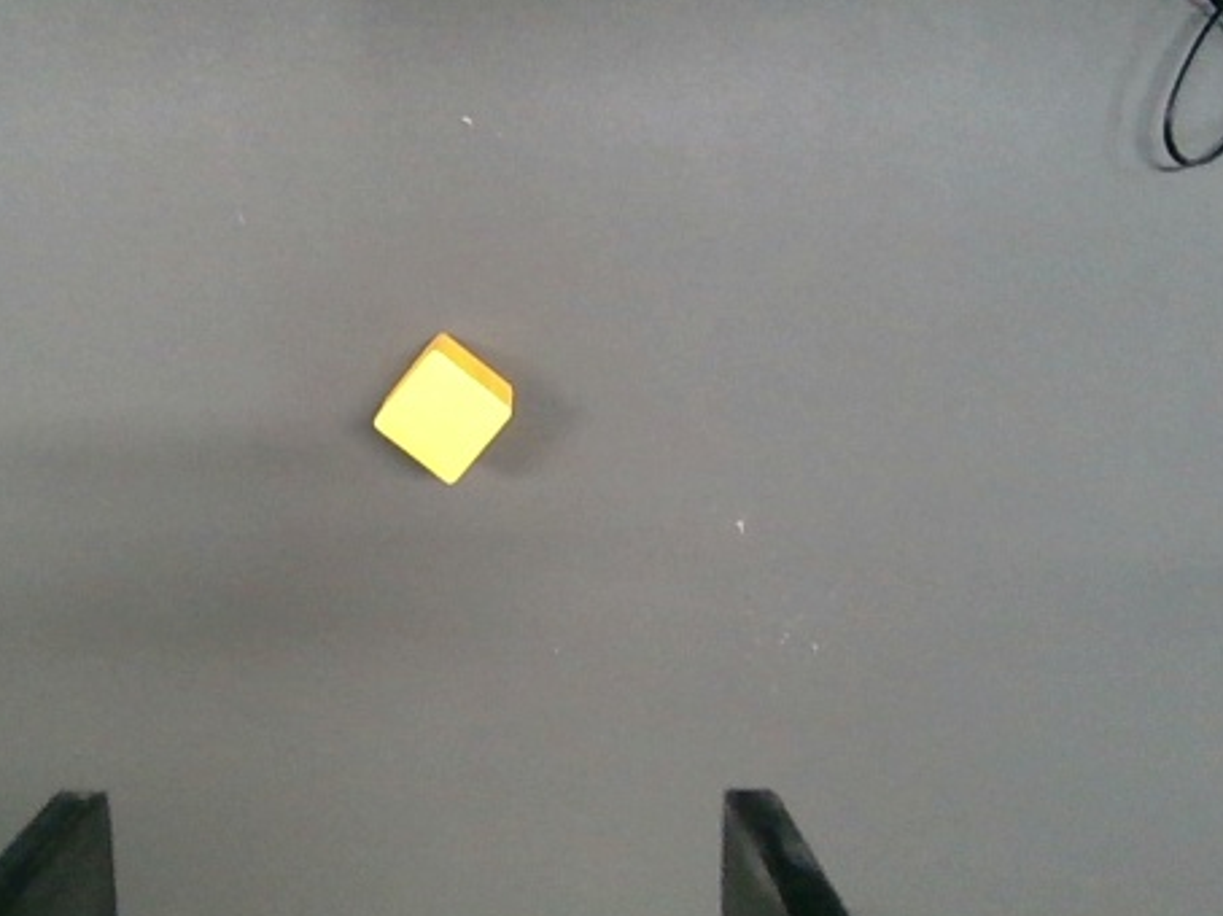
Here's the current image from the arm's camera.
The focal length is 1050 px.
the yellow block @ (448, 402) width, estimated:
5.2 cm
